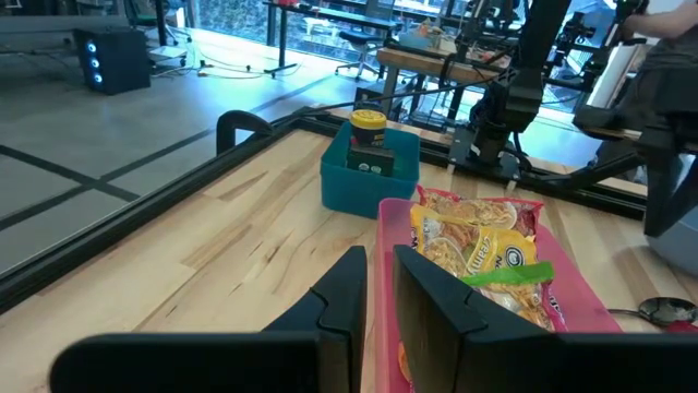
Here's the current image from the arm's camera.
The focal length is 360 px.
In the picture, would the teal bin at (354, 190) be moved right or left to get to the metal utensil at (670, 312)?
Right.

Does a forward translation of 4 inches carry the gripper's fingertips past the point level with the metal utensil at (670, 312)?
No.

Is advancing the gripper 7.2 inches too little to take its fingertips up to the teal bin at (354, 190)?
Yes.

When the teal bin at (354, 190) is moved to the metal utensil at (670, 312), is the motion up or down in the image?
Down.

